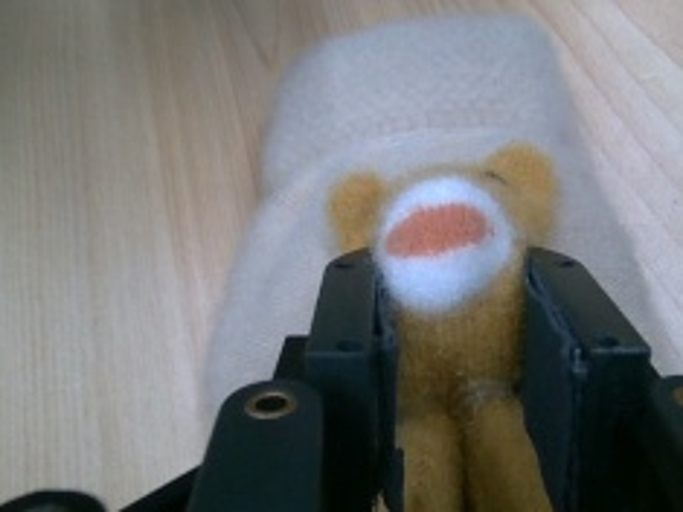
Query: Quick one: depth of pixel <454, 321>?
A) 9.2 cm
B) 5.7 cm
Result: A) 9.2 cm
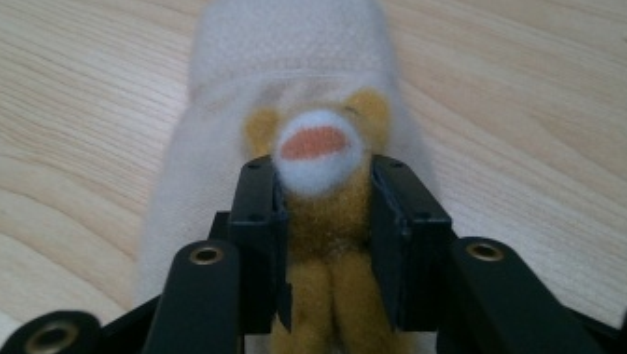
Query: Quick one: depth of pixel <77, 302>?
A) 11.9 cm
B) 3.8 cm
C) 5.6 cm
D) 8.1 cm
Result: A) 11.9 cm
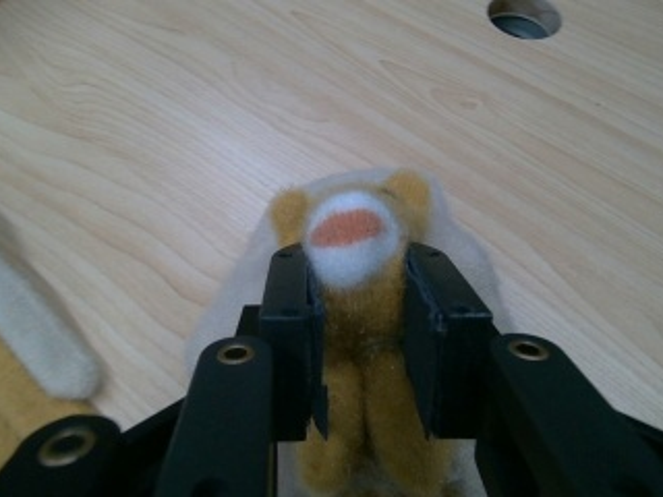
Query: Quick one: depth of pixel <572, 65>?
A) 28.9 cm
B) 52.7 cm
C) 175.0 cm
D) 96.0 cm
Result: A) 28.9 cm
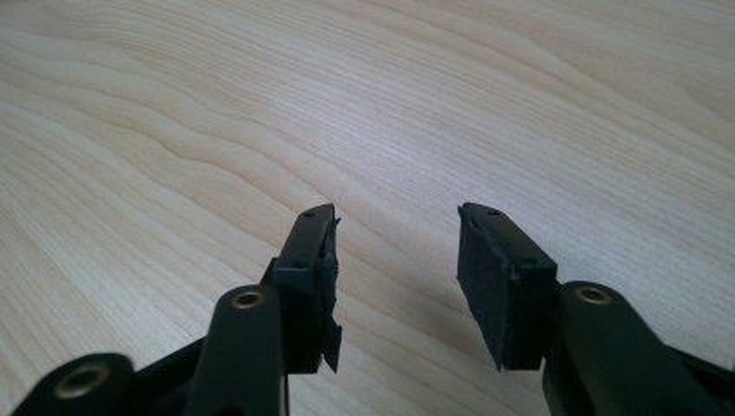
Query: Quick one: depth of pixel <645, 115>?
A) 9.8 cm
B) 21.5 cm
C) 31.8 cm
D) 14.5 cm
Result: D) 14.5 cm
